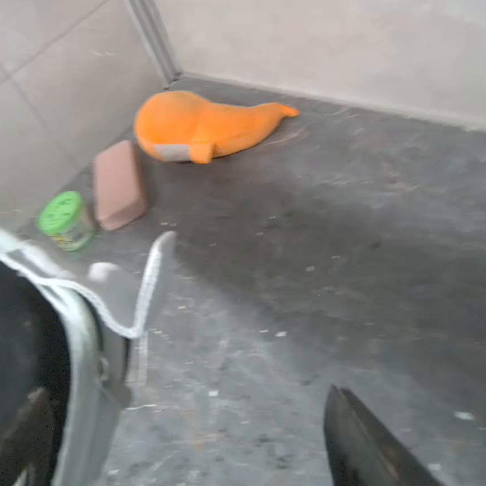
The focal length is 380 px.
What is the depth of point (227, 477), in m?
0.287
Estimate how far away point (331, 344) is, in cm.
32.1
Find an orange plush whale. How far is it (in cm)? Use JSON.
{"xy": [200, 125], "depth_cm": 50.6}
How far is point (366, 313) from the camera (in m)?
0.327
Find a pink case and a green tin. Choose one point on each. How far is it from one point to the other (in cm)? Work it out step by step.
Pink case: at (120, 184), depth ≈ 54.5 cm
Green tin: at (65, 212), depth ≈ 51.6 cm
Offset in the image plane ≈ 7.9 cm
Depth offset = 54.5 - 51.6 = 2.9 cm
Straight-line distance = √(offset in the image plane² + depth offset²) = √(7.9² + 2.9²) = 8.4 cm
